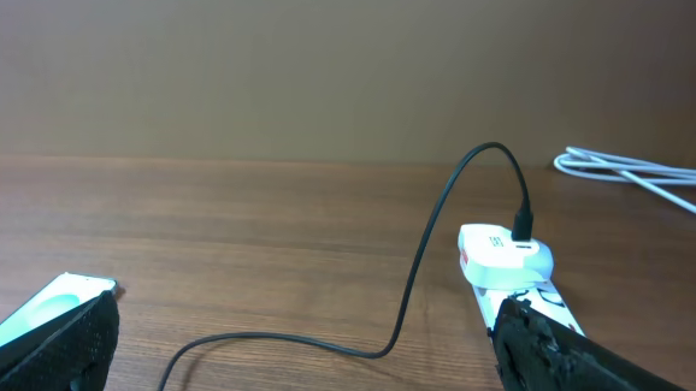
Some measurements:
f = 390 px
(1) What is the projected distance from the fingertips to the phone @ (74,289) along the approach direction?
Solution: Approx. 21.4 cm
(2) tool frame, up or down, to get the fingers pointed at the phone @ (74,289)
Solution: Down
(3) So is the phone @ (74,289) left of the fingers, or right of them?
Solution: Left
